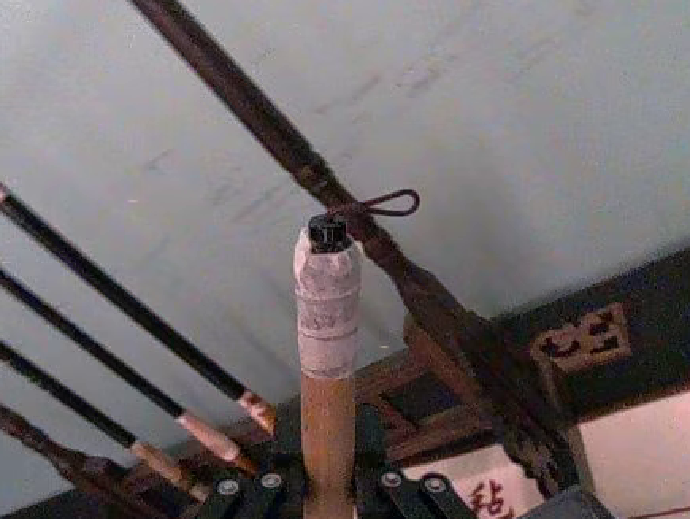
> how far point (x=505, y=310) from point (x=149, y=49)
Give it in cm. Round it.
I'd say 27 centimetres.
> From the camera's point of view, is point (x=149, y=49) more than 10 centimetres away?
yes
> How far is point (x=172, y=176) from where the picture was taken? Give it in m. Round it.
0.38 metres from the camera.
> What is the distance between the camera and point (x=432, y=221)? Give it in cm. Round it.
Roughly 38 centimetres from the viewpoint.
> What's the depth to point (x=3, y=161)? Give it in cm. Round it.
It's roughly 39 centimetres from the lens.
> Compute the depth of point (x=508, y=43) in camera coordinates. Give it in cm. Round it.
Depth: 30 centimetres.
